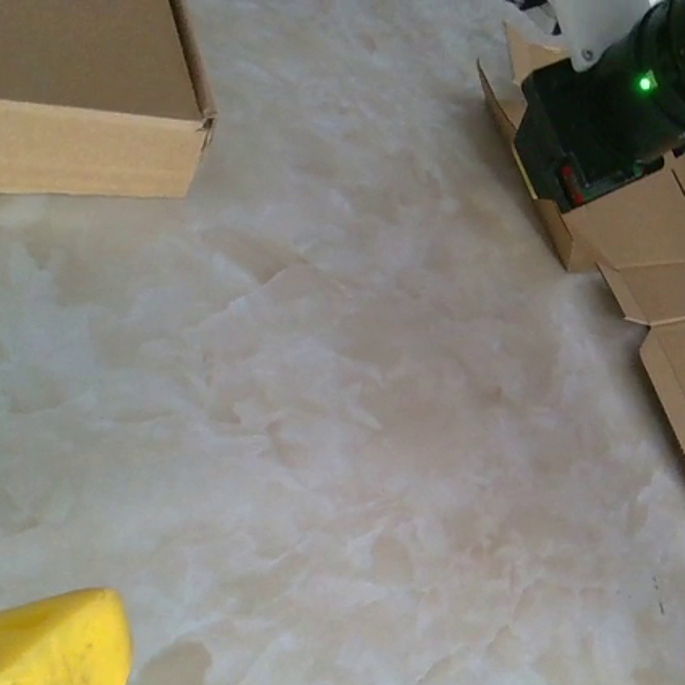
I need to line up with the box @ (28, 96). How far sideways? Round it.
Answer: For the box @ (28, 96): 6 in left.
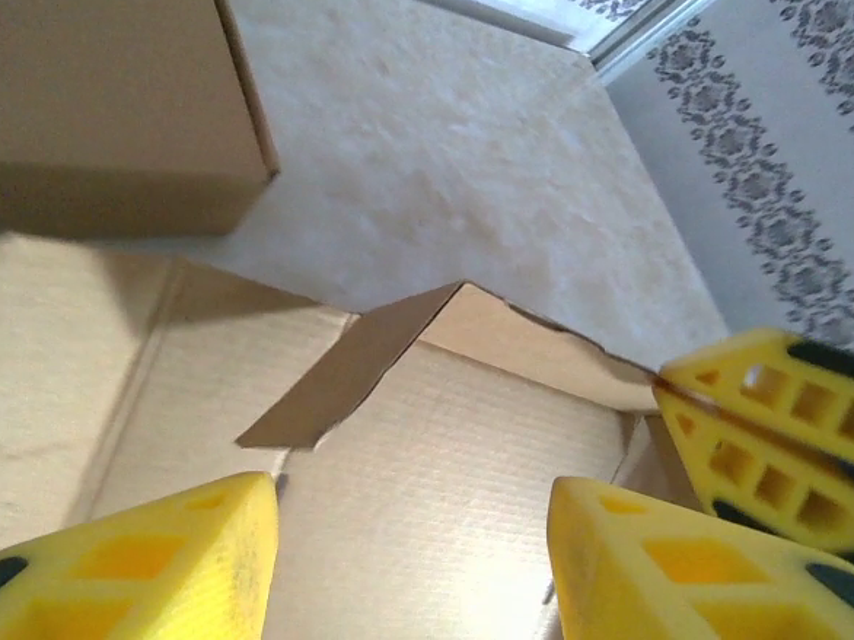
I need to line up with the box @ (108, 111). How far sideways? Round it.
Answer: For the box @ (108, 111): 4 in left.
